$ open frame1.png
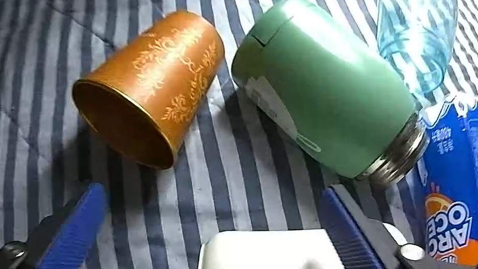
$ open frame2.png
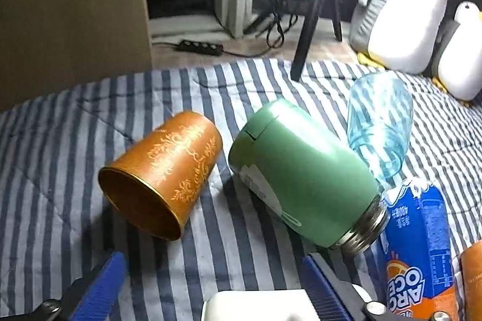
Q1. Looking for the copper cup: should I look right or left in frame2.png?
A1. Left

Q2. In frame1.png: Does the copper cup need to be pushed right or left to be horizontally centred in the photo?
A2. Right

